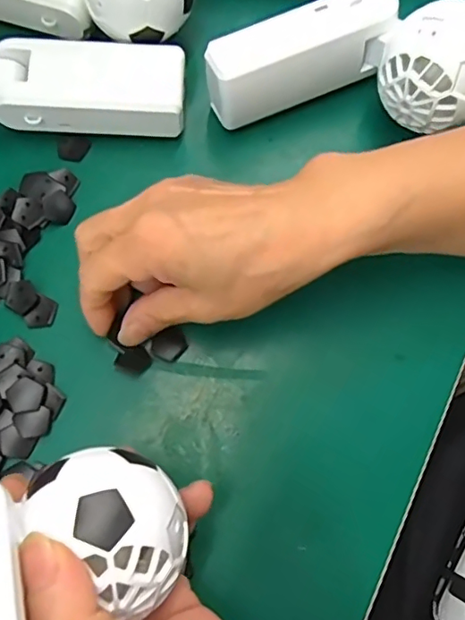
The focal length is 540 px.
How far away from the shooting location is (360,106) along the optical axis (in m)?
0.33

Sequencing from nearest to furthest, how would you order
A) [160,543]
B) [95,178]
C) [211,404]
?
[160,543]
[211,404]
[95,178]

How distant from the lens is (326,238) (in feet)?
0.78

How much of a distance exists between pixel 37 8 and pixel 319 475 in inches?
12.37

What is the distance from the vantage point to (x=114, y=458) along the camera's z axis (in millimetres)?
192

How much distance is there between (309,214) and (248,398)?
104 millimetres

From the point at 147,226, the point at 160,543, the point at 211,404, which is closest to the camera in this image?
the point at 160,543

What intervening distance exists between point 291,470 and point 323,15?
24.3cm

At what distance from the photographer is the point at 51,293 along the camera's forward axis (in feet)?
0.98

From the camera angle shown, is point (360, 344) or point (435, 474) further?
point (435, 474)

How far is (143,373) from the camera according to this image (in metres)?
0.29

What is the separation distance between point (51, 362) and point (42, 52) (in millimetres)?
173

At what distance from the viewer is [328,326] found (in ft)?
0.96

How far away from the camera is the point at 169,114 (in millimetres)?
305

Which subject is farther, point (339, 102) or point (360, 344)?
point (339, 102)

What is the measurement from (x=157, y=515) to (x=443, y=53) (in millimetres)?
254

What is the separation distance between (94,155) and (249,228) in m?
0.14

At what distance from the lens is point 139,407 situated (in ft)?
0.93

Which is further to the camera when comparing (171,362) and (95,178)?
(95,178)

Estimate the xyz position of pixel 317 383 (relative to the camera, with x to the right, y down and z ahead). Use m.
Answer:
(0.046, 0.040, 0.291)

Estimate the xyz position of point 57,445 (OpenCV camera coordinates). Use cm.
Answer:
(-9.2, 7.1, 27.7)

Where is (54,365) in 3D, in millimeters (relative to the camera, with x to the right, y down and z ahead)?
(-97, 30, 288)

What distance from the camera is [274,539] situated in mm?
265
